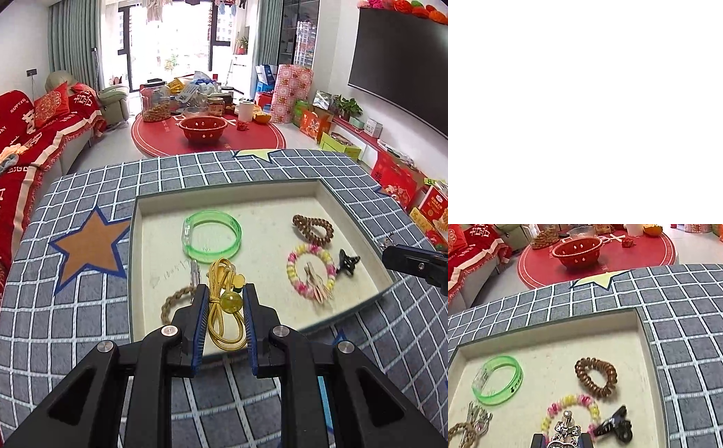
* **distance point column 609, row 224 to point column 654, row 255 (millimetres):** 377
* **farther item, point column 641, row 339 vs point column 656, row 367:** point column 641, row 339
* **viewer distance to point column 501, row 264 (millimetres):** 2177
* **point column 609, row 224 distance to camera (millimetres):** 998
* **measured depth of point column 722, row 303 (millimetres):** 317
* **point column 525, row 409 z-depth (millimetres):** 243
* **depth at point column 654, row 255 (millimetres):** 742
